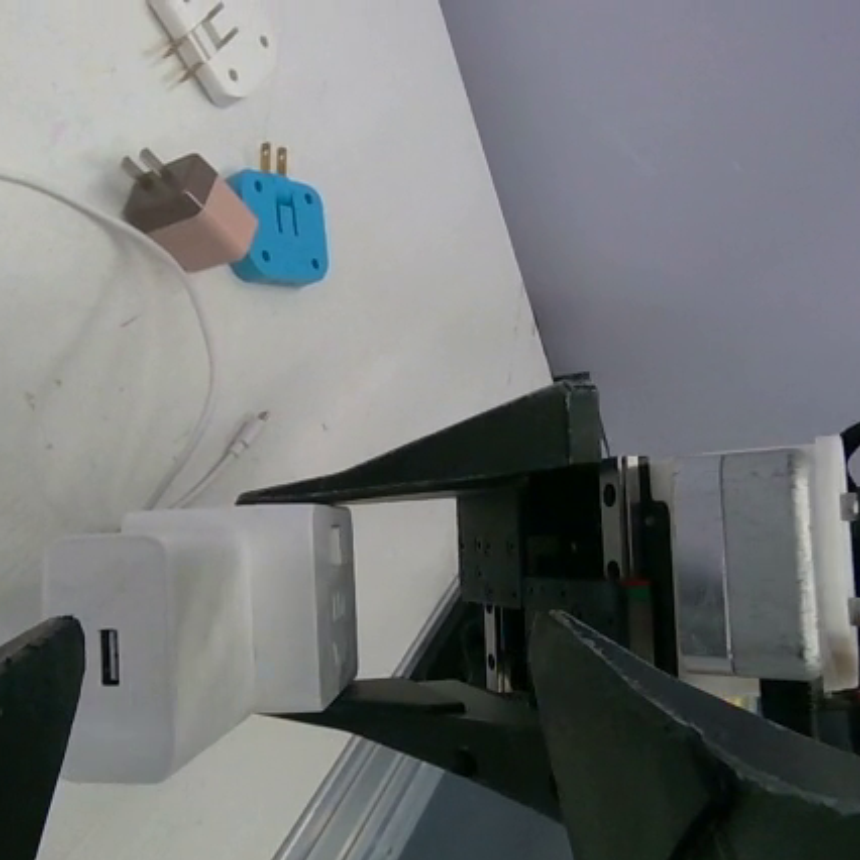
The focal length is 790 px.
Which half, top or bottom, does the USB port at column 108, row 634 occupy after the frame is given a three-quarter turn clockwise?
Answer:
Bottom
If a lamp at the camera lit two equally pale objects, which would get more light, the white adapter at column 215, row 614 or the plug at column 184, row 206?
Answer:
The white adapter
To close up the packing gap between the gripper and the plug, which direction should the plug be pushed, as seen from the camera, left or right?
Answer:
Right
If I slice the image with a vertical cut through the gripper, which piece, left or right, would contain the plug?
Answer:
Left
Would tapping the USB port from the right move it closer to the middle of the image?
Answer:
No
